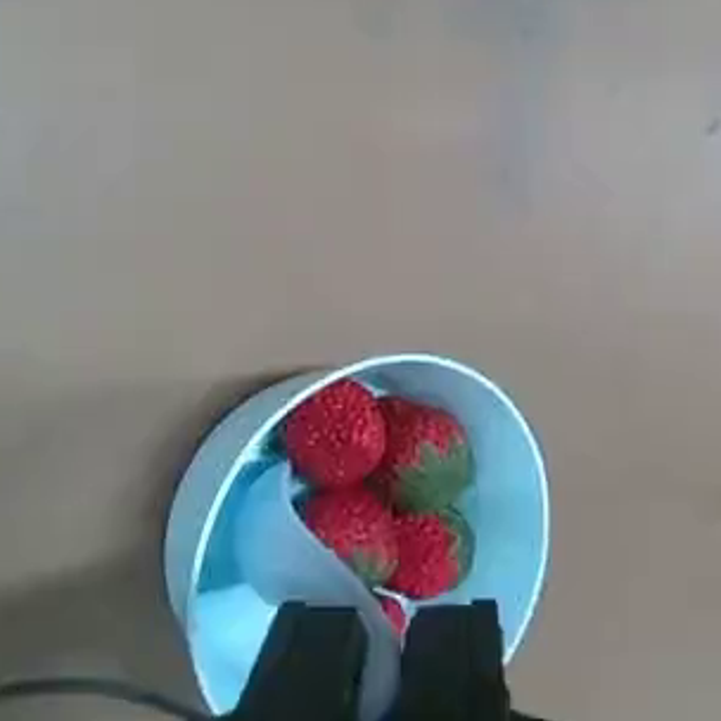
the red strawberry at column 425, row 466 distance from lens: 27 centimetres
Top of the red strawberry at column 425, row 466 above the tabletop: 4 centimetres
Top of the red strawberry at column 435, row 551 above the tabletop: 4 centimetres
